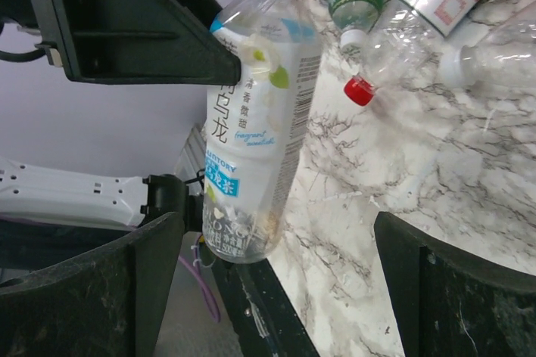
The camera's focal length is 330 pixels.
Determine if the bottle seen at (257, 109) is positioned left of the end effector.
Yes

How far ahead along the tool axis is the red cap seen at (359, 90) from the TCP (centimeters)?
21 centimeters

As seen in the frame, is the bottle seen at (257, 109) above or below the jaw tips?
Above

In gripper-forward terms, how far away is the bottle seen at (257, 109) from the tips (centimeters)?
6 centimeters

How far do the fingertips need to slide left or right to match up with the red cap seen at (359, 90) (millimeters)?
81 millimeters to the right

